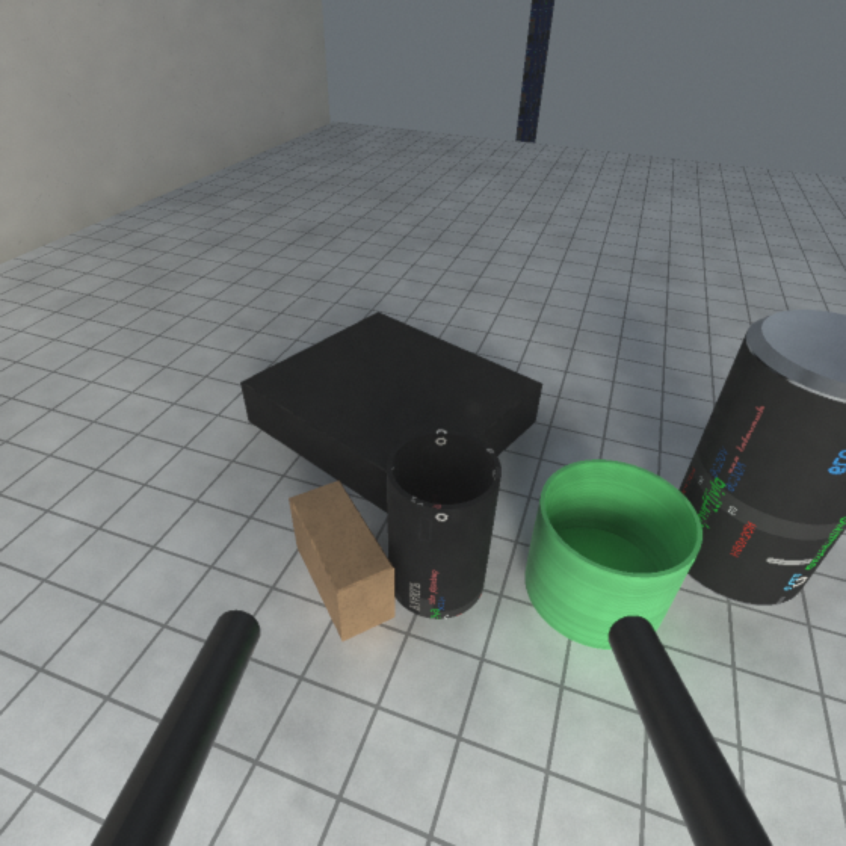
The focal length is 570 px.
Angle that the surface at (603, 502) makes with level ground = 90°
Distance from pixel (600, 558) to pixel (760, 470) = 3.3 inches
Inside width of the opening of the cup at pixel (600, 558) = 2.4 inches
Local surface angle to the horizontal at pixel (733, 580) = 90°
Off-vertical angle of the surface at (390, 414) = 90°
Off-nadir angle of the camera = 51°
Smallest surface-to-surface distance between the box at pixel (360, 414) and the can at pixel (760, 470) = 3.8 inches
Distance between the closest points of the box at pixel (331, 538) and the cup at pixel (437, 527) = 0.2 inches
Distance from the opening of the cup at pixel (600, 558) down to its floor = 1.8 inches
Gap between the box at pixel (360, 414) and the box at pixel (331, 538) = 0.9 inches
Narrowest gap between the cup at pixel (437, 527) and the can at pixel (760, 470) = 3.7 inches
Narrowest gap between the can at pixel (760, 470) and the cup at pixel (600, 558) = 0.4 inches
